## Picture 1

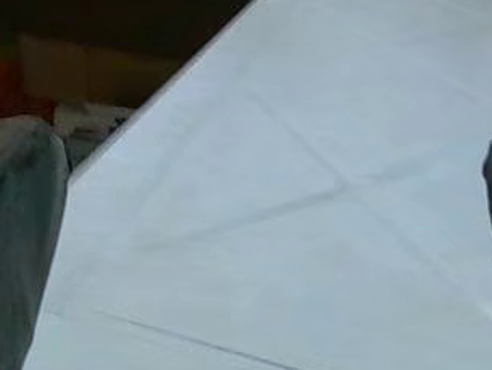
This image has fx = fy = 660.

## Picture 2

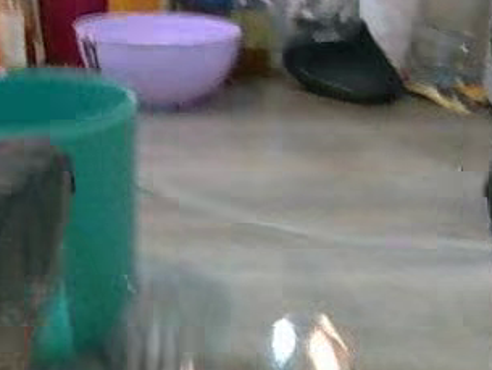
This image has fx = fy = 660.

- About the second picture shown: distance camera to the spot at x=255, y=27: 631 millimetres.
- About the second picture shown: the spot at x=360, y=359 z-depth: 252 millimetres.
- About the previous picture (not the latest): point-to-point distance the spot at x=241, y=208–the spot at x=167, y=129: 61 millimetres.
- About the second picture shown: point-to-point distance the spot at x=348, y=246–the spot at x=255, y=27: 352 millimetres.
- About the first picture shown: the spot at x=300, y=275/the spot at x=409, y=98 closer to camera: The spot at x=300, y=275.
